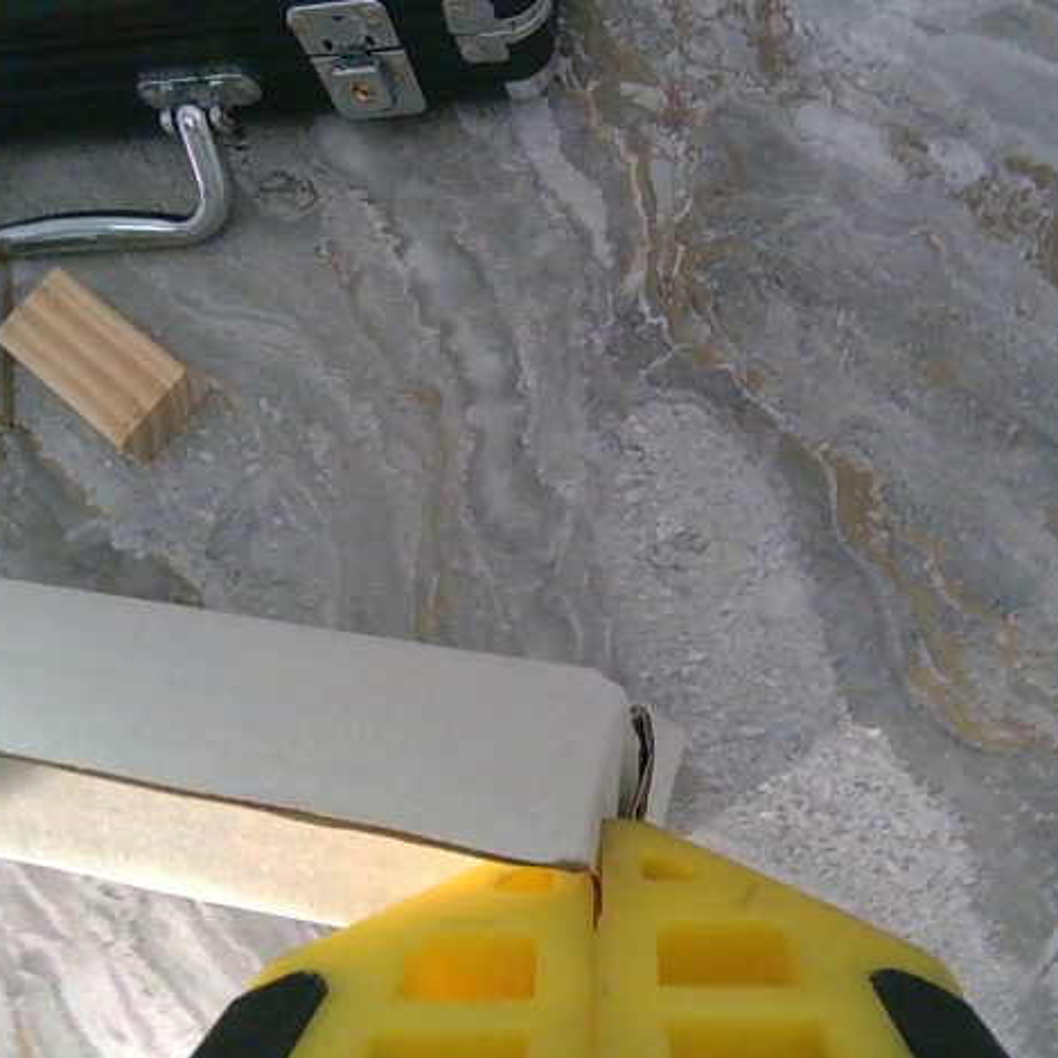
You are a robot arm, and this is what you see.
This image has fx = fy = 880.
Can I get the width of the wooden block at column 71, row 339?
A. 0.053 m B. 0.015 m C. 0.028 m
C
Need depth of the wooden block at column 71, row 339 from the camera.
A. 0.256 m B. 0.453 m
A
